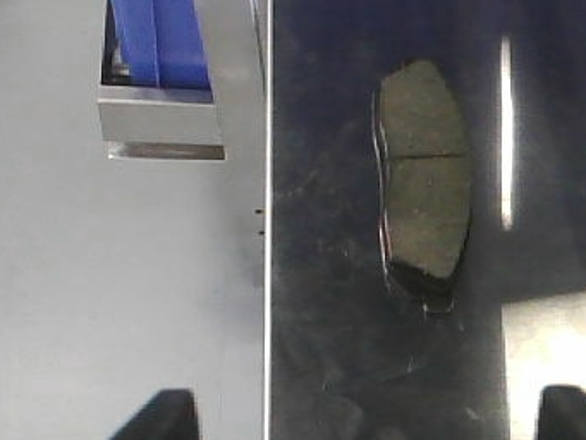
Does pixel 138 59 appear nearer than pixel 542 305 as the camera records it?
No

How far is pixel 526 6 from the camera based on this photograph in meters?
0.374

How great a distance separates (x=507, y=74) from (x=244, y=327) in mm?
784

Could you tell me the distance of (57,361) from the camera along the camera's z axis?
3.571 ft

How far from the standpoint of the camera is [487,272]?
30.9 cm

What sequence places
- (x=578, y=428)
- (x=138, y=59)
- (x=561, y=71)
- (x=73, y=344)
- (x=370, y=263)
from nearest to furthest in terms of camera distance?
(x=578, y=428) → (x=370, y=263) → (x=561, y=71) → (x=138, y=59) → (x=73, y=344)

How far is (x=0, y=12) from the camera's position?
1.343 meters

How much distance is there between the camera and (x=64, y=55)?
1.302 meters

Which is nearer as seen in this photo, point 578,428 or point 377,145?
point 578,428

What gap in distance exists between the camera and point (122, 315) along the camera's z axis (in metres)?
1.104

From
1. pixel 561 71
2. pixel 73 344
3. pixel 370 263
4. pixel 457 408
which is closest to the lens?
pixel 457 408

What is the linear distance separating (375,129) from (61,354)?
2.766ft

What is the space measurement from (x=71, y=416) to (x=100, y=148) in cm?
37.3

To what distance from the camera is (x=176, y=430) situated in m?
0.107

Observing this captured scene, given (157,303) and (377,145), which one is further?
(157,303)

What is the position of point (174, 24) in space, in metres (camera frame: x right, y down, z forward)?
(-0.118, -0.194, 0.860)

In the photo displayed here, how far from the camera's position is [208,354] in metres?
1.090

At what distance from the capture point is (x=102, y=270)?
1.140 metres

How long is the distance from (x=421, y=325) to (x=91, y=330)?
0.861 meters

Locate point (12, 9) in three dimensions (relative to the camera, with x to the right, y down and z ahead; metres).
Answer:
(-0.424, -0.320, 1.343)

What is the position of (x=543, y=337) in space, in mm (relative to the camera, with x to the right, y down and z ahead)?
(89, 42, 295)

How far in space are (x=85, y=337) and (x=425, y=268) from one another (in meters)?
0.868

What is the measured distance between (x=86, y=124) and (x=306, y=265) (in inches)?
38.79
